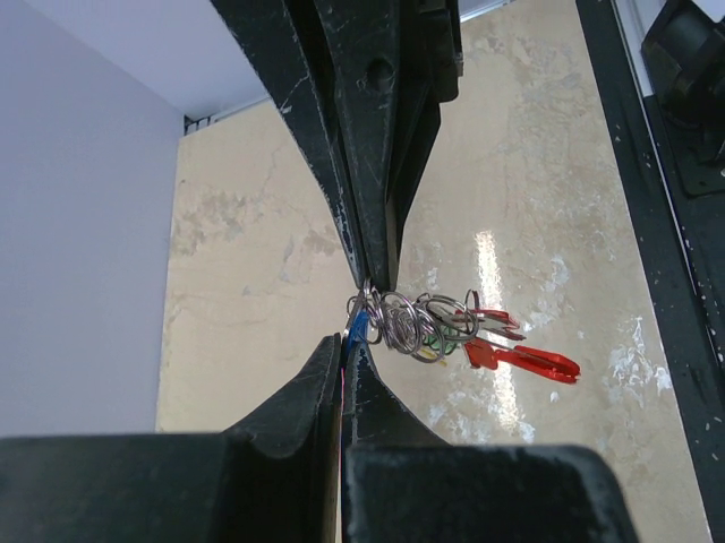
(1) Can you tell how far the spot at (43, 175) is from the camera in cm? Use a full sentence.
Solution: The range from the camera to the spot at (43, 175) is 61.5cm.
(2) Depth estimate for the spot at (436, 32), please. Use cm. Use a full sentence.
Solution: The picture puts the spot at (436, 32) at a depth of 14.7cm.
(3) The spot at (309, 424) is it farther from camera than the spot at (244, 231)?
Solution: no
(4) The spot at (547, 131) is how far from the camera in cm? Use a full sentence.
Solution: In camera coordinates, the spot at (547, 131) has a depth of 53.6cm.
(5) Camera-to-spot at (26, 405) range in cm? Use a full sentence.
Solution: The spot at (26, 405) appears at a camera distance of 54.9cm.
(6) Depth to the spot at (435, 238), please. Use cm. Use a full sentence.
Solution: The spot at (435, 238) sits 56.5cm from the camera.
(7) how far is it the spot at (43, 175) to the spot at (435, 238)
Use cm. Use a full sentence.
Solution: Between the spot at (43, 175) and the spot at (435, 238), the distance is 55.4cm.
